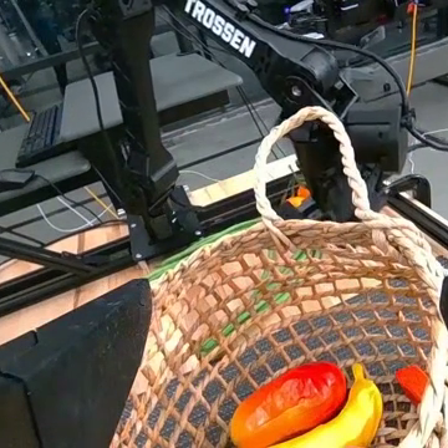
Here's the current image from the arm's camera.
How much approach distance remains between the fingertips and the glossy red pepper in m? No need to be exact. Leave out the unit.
0.17
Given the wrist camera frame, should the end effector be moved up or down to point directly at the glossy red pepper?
down
